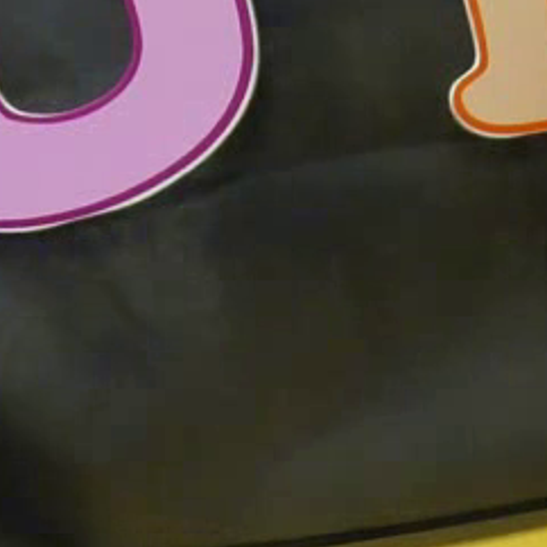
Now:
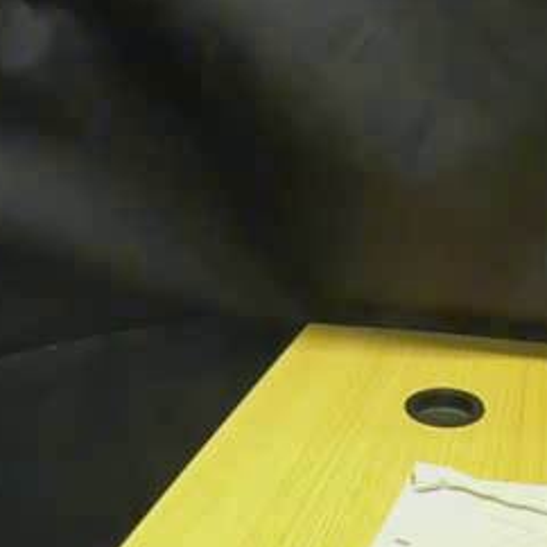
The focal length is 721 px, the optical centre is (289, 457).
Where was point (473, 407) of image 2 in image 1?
out of view
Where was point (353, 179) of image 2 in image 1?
[57, 459]
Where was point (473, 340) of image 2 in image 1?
out of view
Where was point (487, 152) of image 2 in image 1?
[161, 405]
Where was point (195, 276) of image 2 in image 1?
out of view
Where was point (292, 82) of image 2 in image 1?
out of view
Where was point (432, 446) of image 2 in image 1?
out of view
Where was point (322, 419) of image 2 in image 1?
out of view
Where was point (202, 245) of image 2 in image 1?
out of view
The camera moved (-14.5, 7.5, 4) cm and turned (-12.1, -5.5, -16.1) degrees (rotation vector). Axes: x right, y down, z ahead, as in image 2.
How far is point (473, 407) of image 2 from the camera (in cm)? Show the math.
Match in image 1: out of view, so can't triangulate
Depth by eye ≈ 46.9 cm
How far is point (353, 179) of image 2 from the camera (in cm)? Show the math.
Match in image 1: (57, 459)
Lens distortion: too large to triangulate
Depth by eye ≈ 46.8 cm
